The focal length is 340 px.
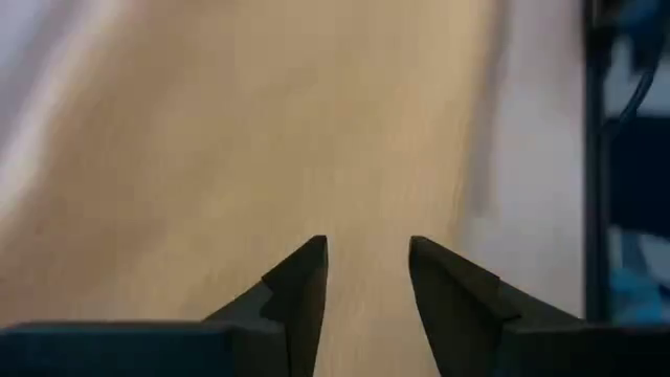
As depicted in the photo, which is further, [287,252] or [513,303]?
[287,252]

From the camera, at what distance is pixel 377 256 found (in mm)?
166

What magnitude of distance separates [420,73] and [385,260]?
0.11 metres

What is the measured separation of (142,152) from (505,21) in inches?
9.51

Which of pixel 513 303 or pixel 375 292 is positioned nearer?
pixel 513 303

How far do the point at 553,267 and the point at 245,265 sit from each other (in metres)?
0.17

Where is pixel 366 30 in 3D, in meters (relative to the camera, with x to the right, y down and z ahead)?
(0.017, -0.093, 0.196)

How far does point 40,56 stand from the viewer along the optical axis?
0.14 m

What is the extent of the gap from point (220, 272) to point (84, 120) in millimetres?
86

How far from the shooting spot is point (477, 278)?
0.07 m

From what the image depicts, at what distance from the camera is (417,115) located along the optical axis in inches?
7.59

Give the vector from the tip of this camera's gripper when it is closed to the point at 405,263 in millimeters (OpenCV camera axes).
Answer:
(24, 17, 60)

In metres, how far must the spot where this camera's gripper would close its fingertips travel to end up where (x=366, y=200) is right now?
0.06

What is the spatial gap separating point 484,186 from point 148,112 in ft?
0.58

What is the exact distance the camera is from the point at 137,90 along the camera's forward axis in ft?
0.49

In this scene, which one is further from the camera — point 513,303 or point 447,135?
point 447,135

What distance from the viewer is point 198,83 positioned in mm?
159

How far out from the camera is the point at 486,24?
22.8 centimetres

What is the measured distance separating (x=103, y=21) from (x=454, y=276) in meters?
0.18

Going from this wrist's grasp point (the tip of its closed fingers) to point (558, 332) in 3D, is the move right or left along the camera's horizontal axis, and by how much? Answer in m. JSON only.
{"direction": "right", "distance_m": 0.019}

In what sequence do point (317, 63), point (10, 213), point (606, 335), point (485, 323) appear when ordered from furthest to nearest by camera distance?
point (317, 63), point (10, 213), point (485, 323), point (606, 335)

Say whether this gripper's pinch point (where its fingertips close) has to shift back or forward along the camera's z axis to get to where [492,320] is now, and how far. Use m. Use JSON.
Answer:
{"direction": "back", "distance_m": 0.050}

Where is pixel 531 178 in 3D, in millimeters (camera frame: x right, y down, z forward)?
(118, -8, 206)

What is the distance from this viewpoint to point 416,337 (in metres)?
0.16

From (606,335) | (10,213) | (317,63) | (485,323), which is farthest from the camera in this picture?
(317,63)

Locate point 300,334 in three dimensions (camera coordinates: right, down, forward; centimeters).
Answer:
(-0.7, 2.8, 6.7)

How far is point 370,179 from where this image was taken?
6.88 inches
